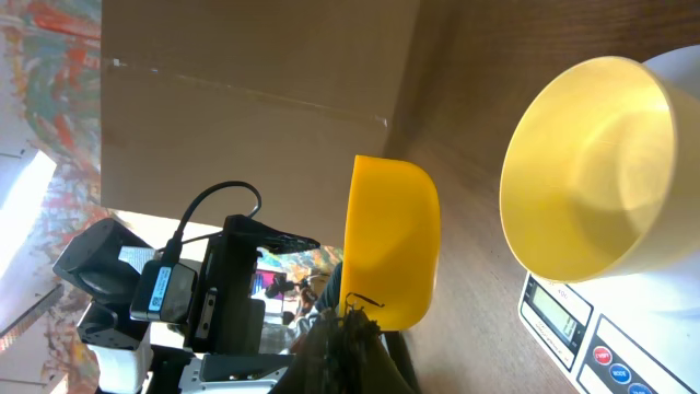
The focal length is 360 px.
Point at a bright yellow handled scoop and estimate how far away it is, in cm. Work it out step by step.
Pixel: (389, 241)
Edges: (344, 239), (439, 251)
Size in the image = √((439 − 344)² + (251 − 239)²) = 96 px
Physical size ≈ 3.5 cm
Distance = focal length × physical size ÷ size in the image = 360 × 3.5 ÷ 96 = 13.1 cm
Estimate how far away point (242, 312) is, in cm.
32.1
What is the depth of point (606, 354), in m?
0.220
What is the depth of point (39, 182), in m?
2.052
